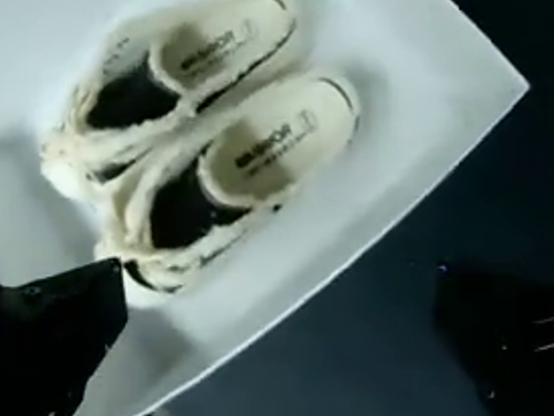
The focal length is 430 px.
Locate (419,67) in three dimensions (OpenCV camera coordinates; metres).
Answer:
(0.111, -0.106, 0.304)

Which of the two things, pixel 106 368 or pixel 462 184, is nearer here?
pixel 462 184

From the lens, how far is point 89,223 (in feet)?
1.30

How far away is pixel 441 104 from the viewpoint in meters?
0.31

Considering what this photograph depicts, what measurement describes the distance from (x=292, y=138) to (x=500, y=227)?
18.3 cm

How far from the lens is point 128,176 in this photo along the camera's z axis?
0.983ft

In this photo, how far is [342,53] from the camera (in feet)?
1.04

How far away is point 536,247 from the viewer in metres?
0.31

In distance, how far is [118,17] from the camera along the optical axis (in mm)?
359

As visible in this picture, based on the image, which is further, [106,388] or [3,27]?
[106,388]

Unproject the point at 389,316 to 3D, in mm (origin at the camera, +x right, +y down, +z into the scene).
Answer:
(92, 94, 344)

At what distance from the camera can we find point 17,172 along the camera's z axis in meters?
0.40

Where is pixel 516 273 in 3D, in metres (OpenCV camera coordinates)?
(0.197, 0.063, 0.314)

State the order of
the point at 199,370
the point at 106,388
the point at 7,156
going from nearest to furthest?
1. the point at 199,370
2. the point at 106,388
3. the point at 7,156

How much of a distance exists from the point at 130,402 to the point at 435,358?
26.1 cm

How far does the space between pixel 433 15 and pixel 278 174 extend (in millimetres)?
160

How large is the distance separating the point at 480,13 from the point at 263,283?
288 mm

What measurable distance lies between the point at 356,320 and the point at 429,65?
21.5cm

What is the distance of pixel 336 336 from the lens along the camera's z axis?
358 mm

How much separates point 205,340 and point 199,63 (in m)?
0.25

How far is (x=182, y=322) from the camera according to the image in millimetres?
387

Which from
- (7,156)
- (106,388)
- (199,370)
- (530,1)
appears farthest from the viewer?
(7,156)

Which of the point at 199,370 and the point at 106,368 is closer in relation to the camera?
the point at 199,370
